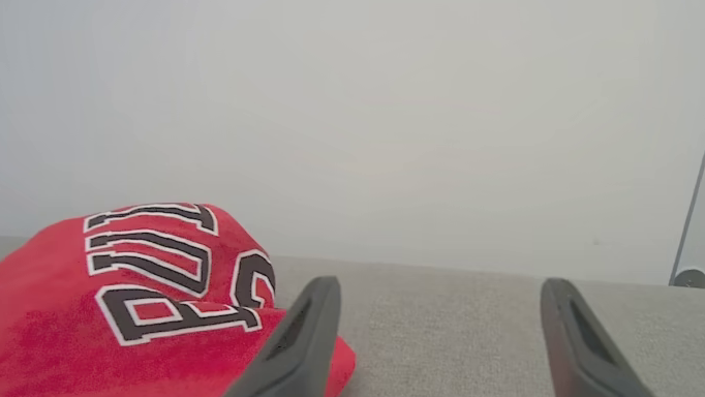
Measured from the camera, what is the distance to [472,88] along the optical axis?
56.1cm

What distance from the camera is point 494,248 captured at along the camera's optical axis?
630mm

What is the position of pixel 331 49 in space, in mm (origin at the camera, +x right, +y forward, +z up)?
(-23, 575, 165)

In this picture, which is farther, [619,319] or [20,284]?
[619,319]

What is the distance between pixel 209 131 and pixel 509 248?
39.3 cm

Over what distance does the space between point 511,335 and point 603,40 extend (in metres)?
0.35

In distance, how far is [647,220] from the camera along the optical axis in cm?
57.2

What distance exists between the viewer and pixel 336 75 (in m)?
0.59

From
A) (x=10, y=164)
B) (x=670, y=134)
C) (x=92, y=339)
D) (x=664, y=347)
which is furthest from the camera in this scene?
(x=10, y=164)

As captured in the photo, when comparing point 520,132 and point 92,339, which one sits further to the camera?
point 520,132

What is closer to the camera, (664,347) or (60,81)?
(664,347)

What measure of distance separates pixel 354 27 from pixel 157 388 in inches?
17.25

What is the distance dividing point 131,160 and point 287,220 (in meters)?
0.20

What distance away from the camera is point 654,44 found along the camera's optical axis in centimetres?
49.8

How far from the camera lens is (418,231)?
643mm

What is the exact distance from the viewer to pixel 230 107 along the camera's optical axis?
62.7cm

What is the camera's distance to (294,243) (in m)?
0.68

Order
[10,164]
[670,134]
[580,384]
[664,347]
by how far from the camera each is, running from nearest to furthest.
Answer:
[580,384]
[664,347]
[670,134]
[10,164]

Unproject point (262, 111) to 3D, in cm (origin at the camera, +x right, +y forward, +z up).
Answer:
(-10.4, 62.2, 10.2)

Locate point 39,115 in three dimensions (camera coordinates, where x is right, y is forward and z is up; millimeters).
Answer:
(-380, 683, 102)

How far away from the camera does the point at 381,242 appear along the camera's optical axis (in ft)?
2.16

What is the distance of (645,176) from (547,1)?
233mm

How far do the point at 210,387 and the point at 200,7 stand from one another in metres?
0.47
